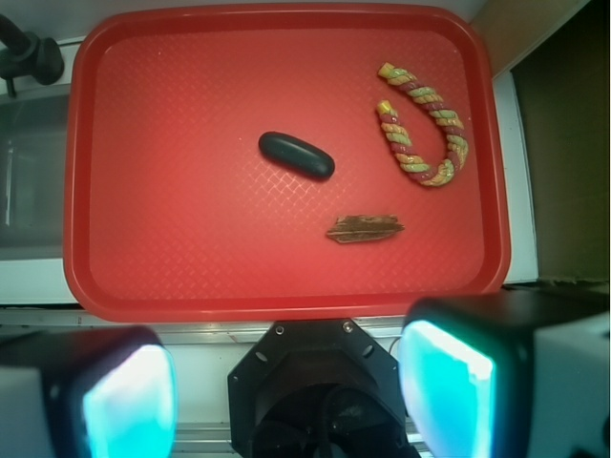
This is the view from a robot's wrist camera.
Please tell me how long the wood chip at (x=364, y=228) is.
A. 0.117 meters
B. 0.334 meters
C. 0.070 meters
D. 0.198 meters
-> C
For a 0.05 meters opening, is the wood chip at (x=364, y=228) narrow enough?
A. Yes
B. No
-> A
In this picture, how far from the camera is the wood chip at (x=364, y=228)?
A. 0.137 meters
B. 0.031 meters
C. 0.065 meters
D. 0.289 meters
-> D
